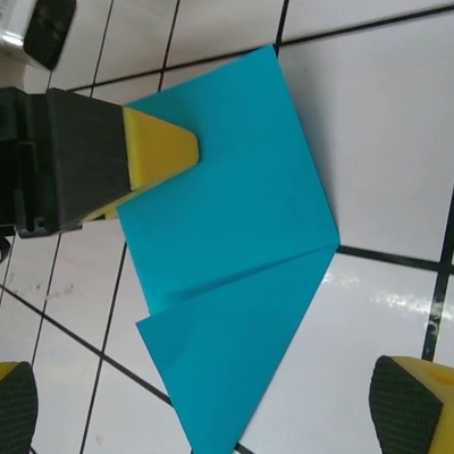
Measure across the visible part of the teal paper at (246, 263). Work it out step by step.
Physical span ≈ 9.7 cm
Opposite edges: (146, 298), (336, 232)
Span in pixels = √((336 − 146)² + (298 − 232)²) = 201 px
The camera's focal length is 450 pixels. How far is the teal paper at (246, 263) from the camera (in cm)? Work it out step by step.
Depth = focal length × physical span ÷ span in pixels = 450 × 9.7 ÷ 201 = 21.7 cm
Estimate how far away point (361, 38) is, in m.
0.200
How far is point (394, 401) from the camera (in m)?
0.082
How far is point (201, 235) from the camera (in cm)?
21.5
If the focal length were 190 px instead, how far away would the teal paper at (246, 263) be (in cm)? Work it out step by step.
Depth = focal length × physical span ÷ span in pixels = 190 × 9.7 ÷ 201 = 9.2 cm
